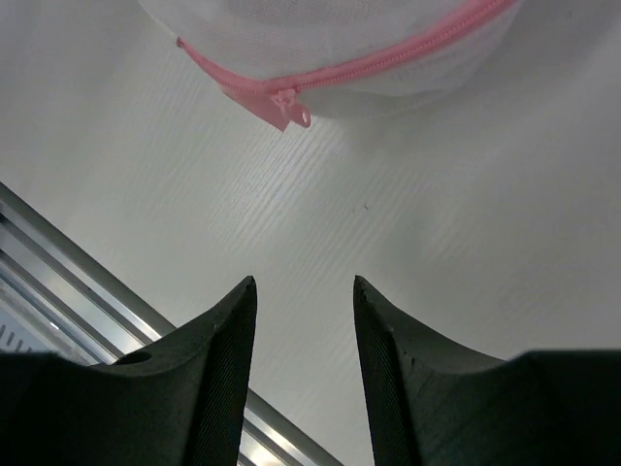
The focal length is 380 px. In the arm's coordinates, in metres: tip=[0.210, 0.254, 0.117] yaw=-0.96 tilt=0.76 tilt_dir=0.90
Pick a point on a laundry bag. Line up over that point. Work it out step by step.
Laundry bag: at (294, 60)
Where the gripper would land: (347, 242)
Offset right in the picture ~ 0.003 m
Offset up in the picture ~ 0.079 m
Picture right, in the arm's axes = (cos(yaw), sin(yaw)) = (cos(-0.96), sin(-0.96)) = (0.574, -0.819)
Picture up, in the arm's axes = (-sin(yaw), cos(yaw)) = (0.819, 0.574)
Move = offset right * picture right + offset up * picture up = 0.003 * (0.574, -0.819) + 0.079 * (0.819, 0.574) = (0.066, 0.043) m
New position = tip + move = (0.210, 0.254) + (0.066, 0.043) = (0.276, 0.297) m
Length of the move = sqrt(0.066**2 + 0.043**2) = 0.079 m
Lined up already (within 0.02 m)? 0.079 >= 0.02, so no
